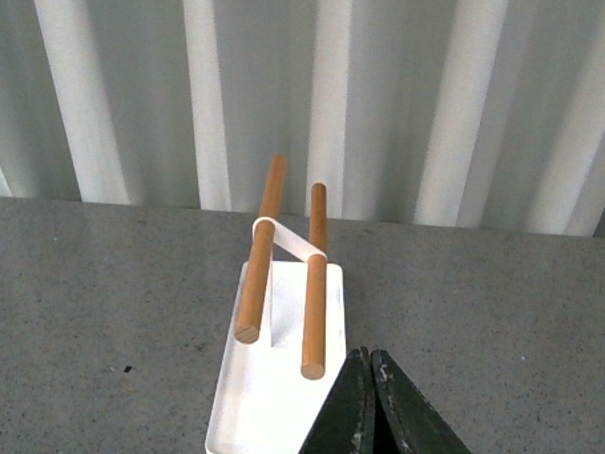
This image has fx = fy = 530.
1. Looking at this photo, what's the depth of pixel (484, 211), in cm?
70.3
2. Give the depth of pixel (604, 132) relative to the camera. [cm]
60.8
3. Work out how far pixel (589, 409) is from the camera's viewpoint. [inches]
17.2
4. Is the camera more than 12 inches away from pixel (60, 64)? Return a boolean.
True
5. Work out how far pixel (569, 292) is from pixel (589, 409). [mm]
176
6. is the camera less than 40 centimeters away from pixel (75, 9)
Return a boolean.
False
